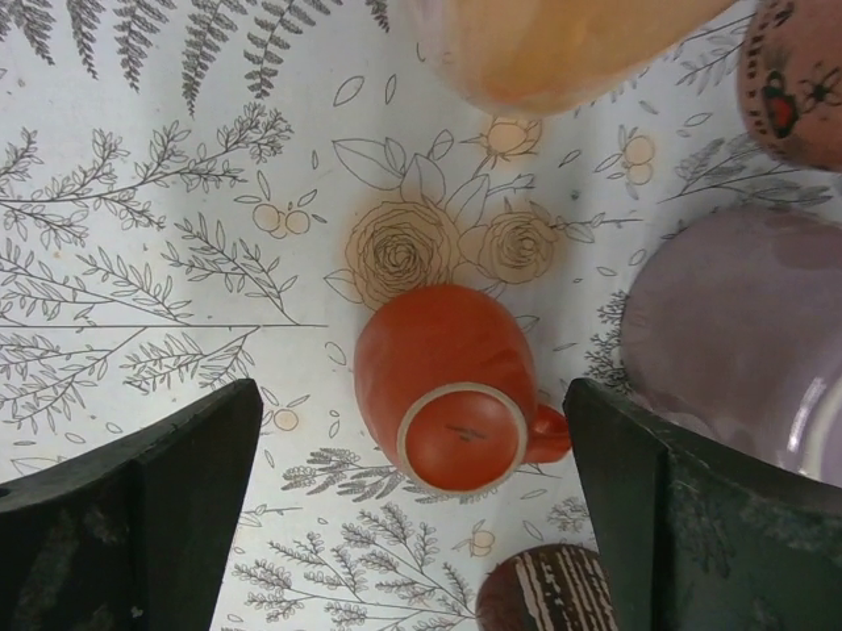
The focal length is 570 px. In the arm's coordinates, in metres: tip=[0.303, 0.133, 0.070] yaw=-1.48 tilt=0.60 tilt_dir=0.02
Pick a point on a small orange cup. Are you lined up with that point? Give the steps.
Small orange cup: pixel (451, 395)
Spot straight below the gripper: (410, 368)
Error right in the image ≈ 0.012 m
Error up in the image ≈ -0.005 m
Image right, in the arm's axes = (cos(yaw), sin(yaw)) = (cos(-1.48), sin(-1.48)) = (0.091, -0.996)
Image up, in the arm's axes = (-sin(yaw), cos(yaw)) = (0.996, 0.091)
Move = error right * image right + error up * image up = 0.012 * (0.091, -0.996) + (-0.005) * (0.996, 0.091) = (-0.004, -0.012) m
New position = tip + move = (0.303, 0.133) + (-0.004, -0.012) = (0.299, 0.121) m
Length of the move = sqrt((-0.004)^2 + (-0.012)^2) = 0.013 m
Lined up (within 0.02 m)? 0.013 < 0.02, so yes
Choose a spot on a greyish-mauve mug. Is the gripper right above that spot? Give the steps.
Greyish-mauve mug: pixel (761, 316)
Spot straight below the gripper: (410, 368)
Error right in the image ≈ 0.094 m
Error up in the image ≈ 0.019 m
Image right, in the arm's axes = (cos(yaw), sin(yaw)) = (cos(-1.48), sin(-1.48)) = (0.091, -0.996)
Image up, in the arm's axes = (-sin(yaw), cos(yaw)) = (0.996, 0.091)
Move = error right * image right + error up * image up = 0.094 * (0.091, -0.996) + 0.019 * (0.996, 0.091) = (0.027, -0.092) m
New position = tip + move = (0.303, 0.133) + (0.027, -0.092) = (0.330, 0.041) m
Length of the move = sqrt(0.027^2 + (-0.092)^2) = 0.096 m
Lined up (within 0.02 m)? 0.096 >= 0.02, so no
